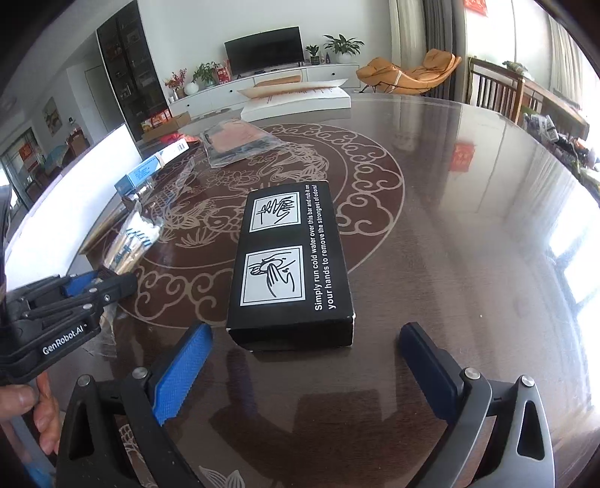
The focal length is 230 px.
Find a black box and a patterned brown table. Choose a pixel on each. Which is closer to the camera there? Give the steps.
Black box: pixel (293, 263), depth: about 11.8 cm
Patterned brown table: pixel (469, 225), depth: about 16.1 cm
Depths: 11.8 < 16.1
Answer: black box
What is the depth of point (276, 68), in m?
2.10
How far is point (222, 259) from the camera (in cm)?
17.3
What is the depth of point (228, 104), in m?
2.29
